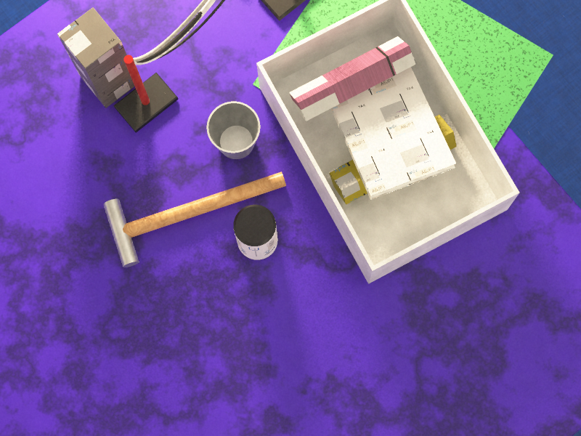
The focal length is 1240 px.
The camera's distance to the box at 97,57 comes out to 1.9 meters.
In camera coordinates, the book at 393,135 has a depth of 2.0 meters.
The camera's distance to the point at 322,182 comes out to 1.9 meters.
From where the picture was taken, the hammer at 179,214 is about 2.0 meters away.
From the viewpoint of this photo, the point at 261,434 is 2.0 meters away.
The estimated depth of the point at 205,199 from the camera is 2.0 meters.
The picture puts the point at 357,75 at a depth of 1.9 meters.
